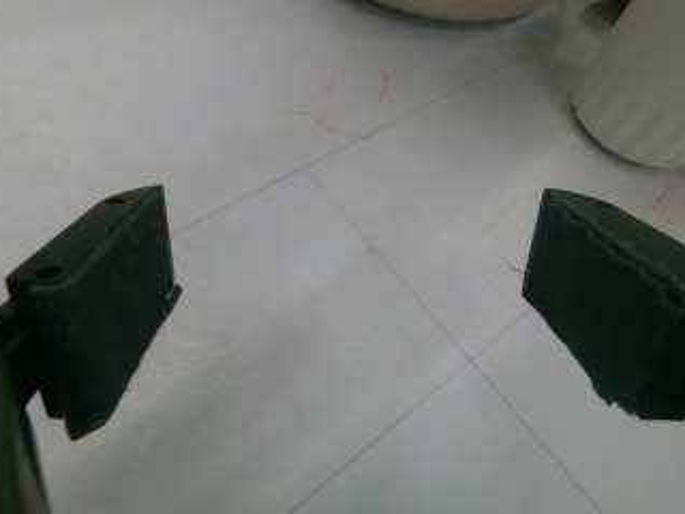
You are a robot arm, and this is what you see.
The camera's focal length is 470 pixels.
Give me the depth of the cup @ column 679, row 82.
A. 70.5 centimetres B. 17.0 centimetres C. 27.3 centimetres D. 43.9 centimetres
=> B. 17.0 centimetres
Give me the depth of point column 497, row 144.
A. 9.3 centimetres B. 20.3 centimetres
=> B. 20.3 centimetres
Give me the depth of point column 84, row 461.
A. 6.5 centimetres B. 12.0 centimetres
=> B. 12.0 centimetres
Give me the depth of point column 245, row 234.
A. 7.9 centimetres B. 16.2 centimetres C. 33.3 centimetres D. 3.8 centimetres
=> B. 16.2 centimetres
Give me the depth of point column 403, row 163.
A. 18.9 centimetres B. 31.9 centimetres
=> A. 18.9 centimetres
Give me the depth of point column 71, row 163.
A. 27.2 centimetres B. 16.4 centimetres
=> B. 16.4 centimetres
